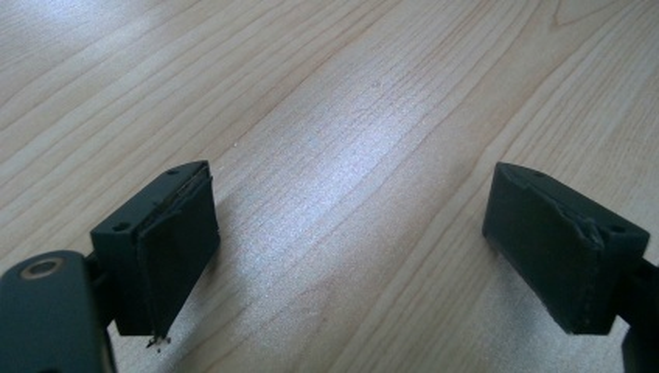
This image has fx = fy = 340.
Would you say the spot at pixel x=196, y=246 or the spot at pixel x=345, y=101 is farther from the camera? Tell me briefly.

That would be the spot at pixel x=345, y=101.

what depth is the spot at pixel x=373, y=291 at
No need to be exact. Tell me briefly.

Depth: 0.10 metres.

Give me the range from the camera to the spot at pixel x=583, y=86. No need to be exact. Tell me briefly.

That's 0.13 metres.

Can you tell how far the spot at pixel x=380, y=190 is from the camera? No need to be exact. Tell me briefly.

The spot at pixel x=380, y=190 sits about 0.11 metres away.

